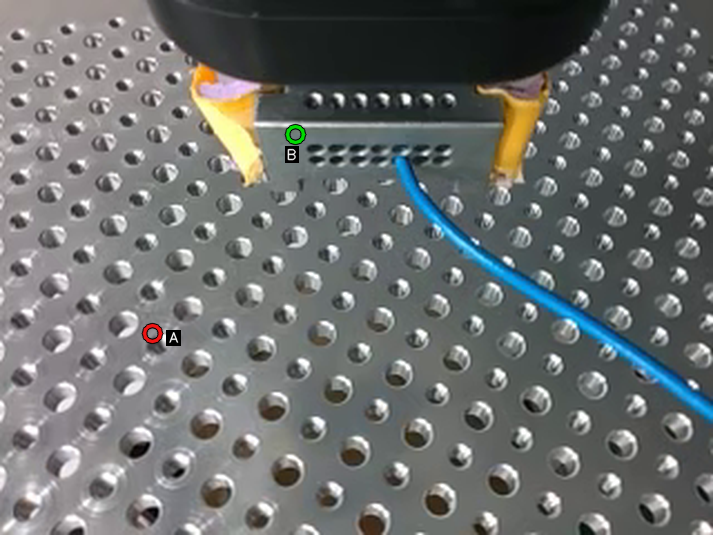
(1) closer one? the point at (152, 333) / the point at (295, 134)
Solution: point at (295, 134)
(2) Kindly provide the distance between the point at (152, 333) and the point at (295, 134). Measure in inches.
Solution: 5.2
